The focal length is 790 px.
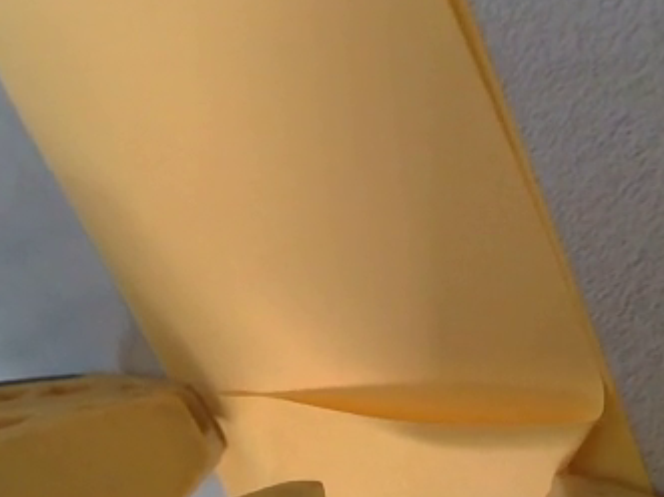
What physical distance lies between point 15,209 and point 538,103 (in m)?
0.134

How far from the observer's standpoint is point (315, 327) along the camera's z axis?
11.4 centimetres

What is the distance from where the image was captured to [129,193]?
136 millimetres

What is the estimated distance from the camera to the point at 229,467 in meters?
0.154

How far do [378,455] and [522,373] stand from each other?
0.035 m

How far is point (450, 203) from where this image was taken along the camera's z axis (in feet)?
0.279

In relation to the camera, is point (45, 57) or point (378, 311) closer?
point (378, 311)

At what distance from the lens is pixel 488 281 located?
0.282 ft

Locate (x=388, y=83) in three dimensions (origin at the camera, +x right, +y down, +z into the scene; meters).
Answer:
(0.006, -0.018, 0.084)

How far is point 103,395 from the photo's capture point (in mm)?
146

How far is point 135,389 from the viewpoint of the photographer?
5.80 inches

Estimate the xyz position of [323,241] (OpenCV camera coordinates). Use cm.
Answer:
(-0.1, -0.1, 10.4)

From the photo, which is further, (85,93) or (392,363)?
(85,93)

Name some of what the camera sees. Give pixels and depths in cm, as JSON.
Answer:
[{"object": "paper", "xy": [239, 115], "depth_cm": 10.5}]

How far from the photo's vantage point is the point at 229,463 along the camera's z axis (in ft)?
0.503

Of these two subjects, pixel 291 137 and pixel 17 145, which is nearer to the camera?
pixel 291 137

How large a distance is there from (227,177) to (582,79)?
5.9 centimetres
